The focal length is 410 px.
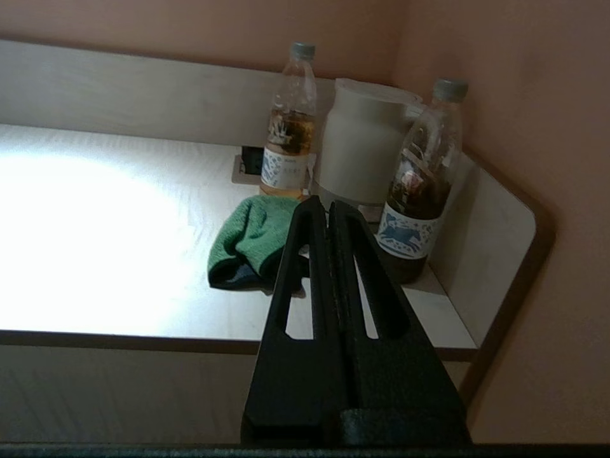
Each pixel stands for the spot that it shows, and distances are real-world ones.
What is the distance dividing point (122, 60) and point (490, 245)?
2.200ft

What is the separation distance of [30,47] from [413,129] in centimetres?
67.3

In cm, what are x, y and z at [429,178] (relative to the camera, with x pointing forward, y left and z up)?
(42.7, -12.8, 5.2)

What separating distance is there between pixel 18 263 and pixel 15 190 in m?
0.180

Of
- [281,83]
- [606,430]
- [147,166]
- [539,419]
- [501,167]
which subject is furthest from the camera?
[147,166]

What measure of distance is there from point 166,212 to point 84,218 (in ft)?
0.335

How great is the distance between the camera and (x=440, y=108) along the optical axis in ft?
1.338

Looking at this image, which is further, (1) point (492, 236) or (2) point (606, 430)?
(1) point (492, 236)

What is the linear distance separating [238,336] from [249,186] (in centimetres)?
32.8

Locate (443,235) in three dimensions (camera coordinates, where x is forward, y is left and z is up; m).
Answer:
(0.496, -0.166, -0.008)

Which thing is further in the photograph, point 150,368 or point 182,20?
point 182,20

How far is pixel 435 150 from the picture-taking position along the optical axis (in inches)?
16.46

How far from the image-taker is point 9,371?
37.8 centimetres

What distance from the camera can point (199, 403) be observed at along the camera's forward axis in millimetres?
423

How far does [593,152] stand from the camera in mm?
324

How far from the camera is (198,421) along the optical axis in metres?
0.438

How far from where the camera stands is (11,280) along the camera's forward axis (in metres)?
0.407

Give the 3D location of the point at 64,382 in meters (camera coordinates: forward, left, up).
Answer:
(0.391, 0.233, -0.149)

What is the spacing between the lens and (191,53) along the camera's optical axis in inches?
29.21

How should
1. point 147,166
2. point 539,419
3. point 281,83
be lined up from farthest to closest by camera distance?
1. point 147,166
2. point 281,83
3. point 539,419

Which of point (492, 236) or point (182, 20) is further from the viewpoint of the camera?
point (182, 20)

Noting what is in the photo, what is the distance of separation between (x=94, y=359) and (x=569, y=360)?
16.39 inches

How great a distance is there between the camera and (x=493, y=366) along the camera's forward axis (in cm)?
43.2
